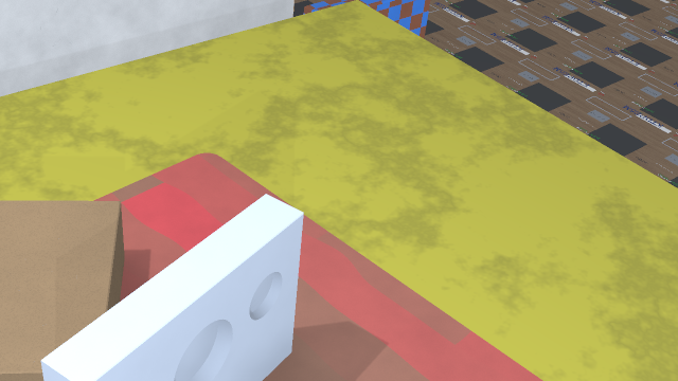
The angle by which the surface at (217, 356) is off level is 48°.
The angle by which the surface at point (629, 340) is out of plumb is 90°.
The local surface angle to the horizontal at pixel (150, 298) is 0°.
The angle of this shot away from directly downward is 54°.
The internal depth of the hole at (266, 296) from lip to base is 0.7 cm.
